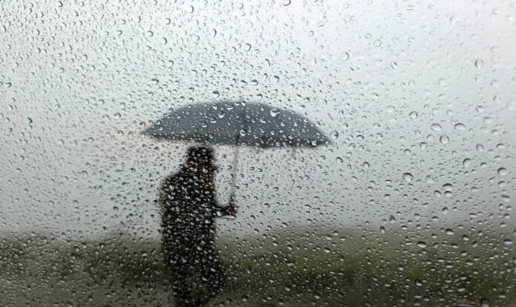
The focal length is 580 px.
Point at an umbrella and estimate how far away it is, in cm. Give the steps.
Location: (237, 127)
Endpoints: (147, 128), (328, 139)
Apparent size = sqrt((328 - 147)^2 + (139 - 128)^2) = 181 px
Actual size ≈ 110.0 cm
Distance from the camera = focal length * actual size / apparent size = 580 * 110.0 / 181 = 352.5 cm
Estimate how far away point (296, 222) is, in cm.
343.6
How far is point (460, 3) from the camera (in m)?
3.331
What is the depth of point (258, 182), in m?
3.497
